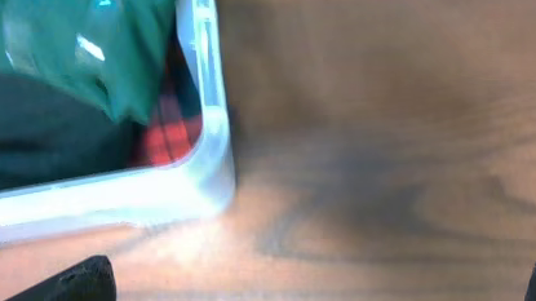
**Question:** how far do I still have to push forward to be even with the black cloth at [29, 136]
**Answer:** About 14.3 cm.

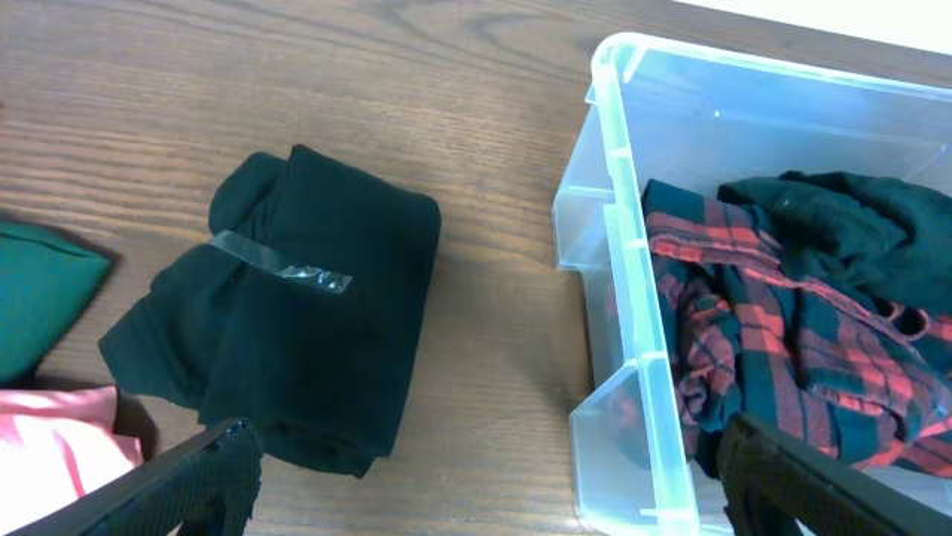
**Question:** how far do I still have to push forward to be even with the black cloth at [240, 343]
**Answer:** About 12.9 cm.

